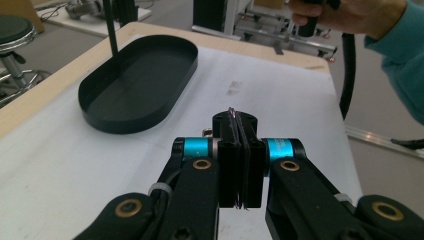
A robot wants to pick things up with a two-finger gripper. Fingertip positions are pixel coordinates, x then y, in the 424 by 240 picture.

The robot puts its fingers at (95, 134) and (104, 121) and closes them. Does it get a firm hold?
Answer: No

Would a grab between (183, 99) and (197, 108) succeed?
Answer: No

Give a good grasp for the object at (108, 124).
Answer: [[159, 99], [182, 115]]

